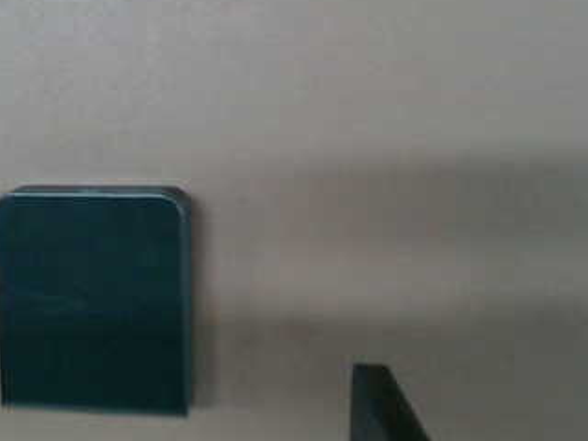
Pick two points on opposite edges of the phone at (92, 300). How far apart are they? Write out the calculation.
Real span ≈ 8.3 cm
Endpoints: (92, 188), (92, 410)
Span in the image = 410 − 188 = 222 px
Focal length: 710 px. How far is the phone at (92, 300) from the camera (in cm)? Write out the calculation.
Depth = focal length × real span / span in the image = 710 × 8.3 / 222 = 26.5 cm
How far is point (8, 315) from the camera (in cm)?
26.2
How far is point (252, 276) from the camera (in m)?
0.265
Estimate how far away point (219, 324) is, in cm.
26.8
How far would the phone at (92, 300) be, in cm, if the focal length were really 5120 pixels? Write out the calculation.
Depth = focal length × real span / span in the image = 5120 × 8.3 / 222 = 191.4 cm
